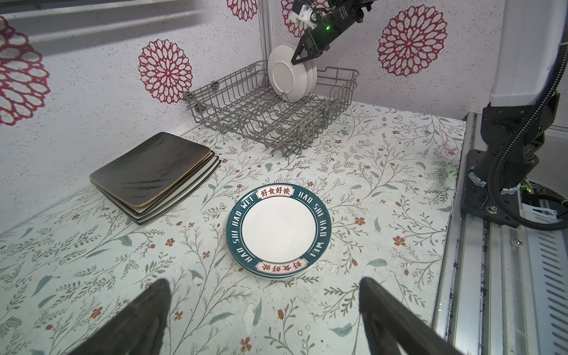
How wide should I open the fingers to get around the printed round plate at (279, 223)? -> About 17.7cm
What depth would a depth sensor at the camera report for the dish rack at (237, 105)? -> About 78.7cm
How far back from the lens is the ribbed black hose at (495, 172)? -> About 34.0cm
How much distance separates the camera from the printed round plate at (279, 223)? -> About 35.9cm
